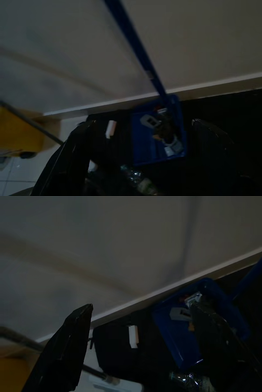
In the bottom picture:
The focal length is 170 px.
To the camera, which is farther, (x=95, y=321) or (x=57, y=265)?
(x=95, y=321)

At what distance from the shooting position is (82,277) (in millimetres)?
441

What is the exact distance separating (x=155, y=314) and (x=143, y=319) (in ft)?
0.182

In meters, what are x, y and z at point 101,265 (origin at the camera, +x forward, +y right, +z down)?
(0.426, -0.080, -0.070)

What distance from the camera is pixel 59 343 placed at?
73 millimetres

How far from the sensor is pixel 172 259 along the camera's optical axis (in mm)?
505

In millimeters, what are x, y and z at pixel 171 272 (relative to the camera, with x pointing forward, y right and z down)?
(574, 132, -72)

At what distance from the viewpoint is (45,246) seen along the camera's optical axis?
326 mm

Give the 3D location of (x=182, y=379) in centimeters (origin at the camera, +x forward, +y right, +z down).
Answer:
(60.1, 18.0, 31.3)

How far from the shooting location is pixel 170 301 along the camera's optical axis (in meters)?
0.703

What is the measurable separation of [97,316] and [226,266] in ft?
1.802

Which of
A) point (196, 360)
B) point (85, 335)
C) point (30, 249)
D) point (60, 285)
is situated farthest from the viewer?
point (196, 360)

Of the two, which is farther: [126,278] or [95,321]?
[95,321]

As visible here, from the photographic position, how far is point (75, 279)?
43.7 centimetres

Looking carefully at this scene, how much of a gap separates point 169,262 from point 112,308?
0.294 metres

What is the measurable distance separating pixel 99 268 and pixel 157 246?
160 mm

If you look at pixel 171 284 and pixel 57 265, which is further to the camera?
pixel 171 284

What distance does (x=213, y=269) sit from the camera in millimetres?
651

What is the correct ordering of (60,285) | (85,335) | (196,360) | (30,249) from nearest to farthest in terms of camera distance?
(85,335) < (30,249) < (60,285) < (196,360)

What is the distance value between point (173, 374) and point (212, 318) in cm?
61.8

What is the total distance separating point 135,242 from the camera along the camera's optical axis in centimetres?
39.4

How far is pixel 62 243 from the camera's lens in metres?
0.333

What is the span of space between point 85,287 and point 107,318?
25.8 cm
